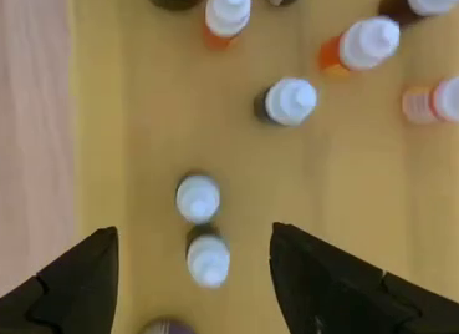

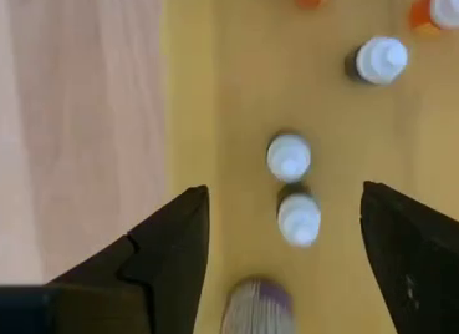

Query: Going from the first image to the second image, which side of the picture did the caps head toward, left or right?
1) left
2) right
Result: 2
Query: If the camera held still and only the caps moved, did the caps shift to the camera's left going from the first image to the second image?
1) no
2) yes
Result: 1
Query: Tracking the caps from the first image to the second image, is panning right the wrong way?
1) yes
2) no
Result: 2
